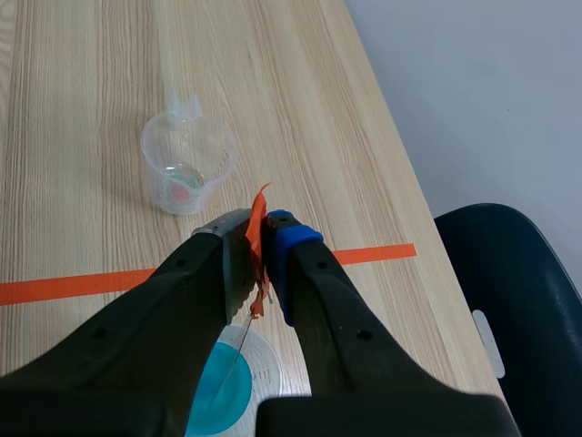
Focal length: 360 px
Depth to the spot at pixel column 23, row 228, please. Round it. -> 35 centimetres.
Could you tell me how far apart the spot at pixel column 28, row 105 and the spot at pixel column 346, row 229 really are? Round it. -> 42 centimetres.
Let me know the depth of the spot at pixel column 428, row 215. Round it. -> 58 centimetres.
